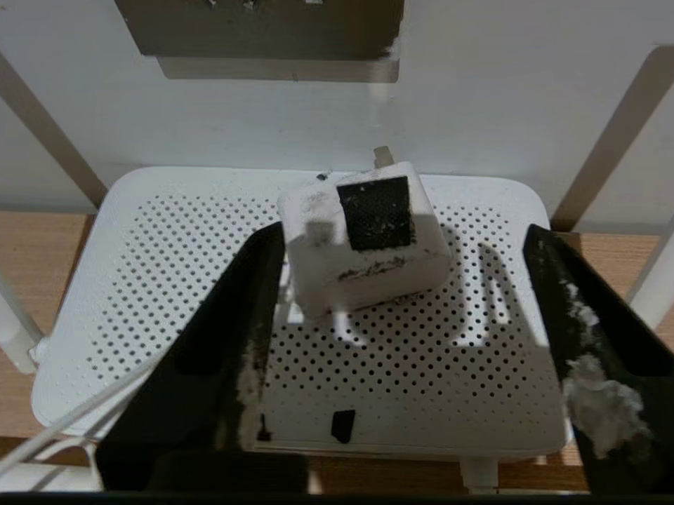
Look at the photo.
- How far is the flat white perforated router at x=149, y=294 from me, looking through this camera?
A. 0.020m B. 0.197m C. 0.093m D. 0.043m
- B. 0.197m
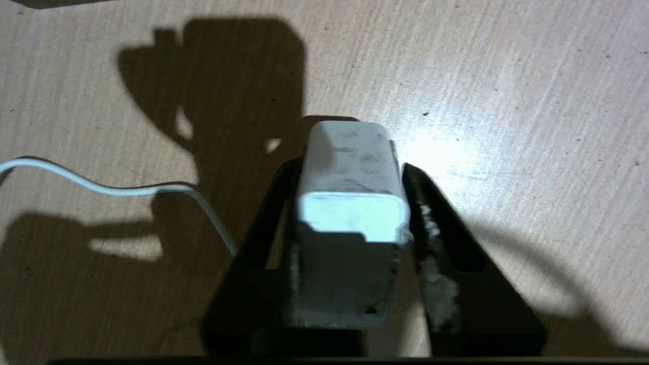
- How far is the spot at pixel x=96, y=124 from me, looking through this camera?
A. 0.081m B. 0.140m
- B. 0.140m
